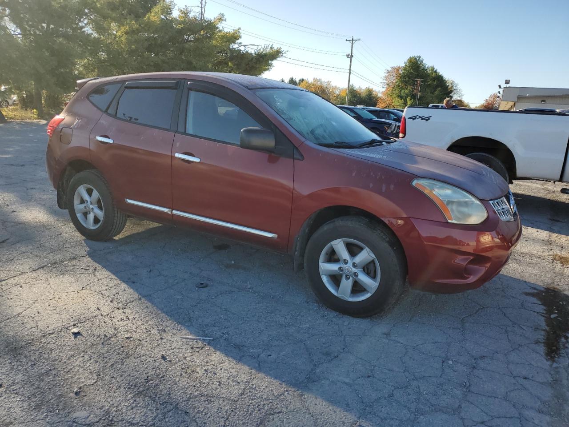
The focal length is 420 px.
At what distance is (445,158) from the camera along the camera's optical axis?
3.68 meters

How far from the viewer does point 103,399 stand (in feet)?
7.46

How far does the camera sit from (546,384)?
255cm

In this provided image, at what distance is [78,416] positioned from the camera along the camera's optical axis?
2.14m

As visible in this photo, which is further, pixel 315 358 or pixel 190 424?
pixel 315 358

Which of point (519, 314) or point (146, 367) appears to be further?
point (519, 314)

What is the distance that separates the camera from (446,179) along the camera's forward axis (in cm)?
305

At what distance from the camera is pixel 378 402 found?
91.9 inches

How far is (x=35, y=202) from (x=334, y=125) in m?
4.52

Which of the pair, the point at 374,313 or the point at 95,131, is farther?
the point at 95,131

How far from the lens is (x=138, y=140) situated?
401cm

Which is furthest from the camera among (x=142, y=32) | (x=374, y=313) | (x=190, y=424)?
(x=142, y=32)

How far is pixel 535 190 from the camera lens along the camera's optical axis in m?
9.09

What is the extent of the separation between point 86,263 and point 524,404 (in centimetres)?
371

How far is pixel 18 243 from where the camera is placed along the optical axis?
175 inches

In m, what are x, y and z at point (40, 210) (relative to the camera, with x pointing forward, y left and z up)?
(5.60, 3.26, 0.04)

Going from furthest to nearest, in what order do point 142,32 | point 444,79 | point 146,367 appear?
point 444,79
point 142,32
point 146,367

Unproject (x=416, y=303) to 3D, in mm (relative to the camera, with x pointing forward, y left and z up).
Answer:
(3572, -1129, -765)

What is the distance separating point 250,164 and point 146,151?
1.17m

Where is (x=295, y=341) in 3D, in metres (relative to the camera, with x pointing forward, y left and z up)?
(2.90, -0.08, -0.89)

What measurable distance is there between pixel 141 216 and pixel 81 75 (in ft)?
68.0

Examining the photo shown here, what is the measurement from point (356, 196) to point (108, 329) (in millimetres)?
2003

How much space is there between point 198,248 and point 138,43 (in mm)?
22251
